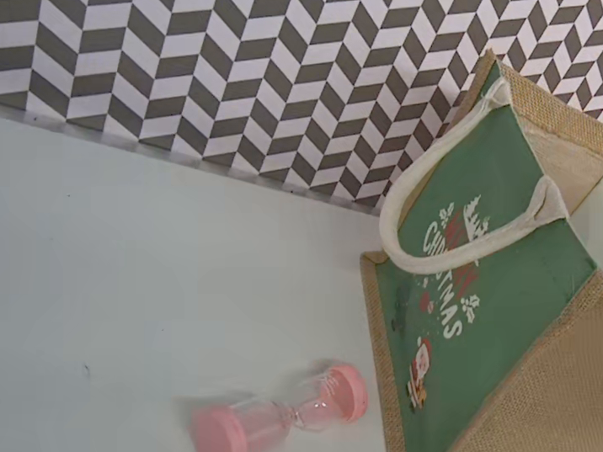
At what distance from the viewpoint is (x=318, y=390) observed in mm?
435

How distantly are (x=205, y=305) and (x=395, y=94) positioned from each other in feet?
0.848

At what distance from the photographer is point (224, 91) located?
569 mm

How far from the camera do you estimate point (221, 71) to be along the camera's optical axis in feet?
1.826

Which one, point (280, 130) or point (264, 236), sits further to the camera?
point (280, 130)

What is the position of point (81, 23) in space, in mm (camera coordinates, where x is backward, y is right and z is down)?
(-533, -152, -144)

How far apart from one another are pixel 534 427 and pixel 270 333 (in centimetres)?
22.0

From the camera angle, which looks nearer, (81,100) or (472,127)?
(472,127)

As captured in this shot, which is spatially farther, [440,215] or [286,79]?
[286,79]

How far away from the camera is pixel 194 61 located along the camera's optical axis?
0.552 metres

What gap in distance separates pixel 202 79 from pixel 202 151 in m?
0.069

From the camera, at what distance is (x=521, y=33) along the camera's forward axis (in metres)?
0.541

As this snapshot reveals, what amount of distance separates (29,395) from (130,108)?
0.836ft

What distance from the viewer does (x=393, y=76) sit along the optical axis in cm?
56.5

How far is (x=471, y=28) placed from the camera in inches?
21.13

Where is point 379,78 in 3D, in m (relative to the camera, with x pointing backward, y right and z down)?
(-0.566, 0.077, -0.134)

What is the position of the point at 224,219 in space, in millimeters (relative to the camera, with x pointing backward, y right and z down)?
(-541, -56, -4)

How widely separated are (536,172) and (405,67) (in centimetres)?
25.5

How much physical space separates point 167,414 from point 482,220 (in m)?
0.236

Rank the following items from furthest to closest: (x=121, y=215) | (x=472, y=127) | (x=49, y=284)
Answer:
(x=121, y=215) > (x=49, y=284) > (x=472, y=127)

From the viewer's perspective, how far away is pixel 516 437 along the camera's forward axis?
1.185ft

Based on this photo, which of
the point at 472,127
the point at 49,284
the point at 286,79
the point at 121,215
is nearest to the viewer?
the point at 472,127

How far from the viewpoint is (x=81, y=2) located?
1.712 ft
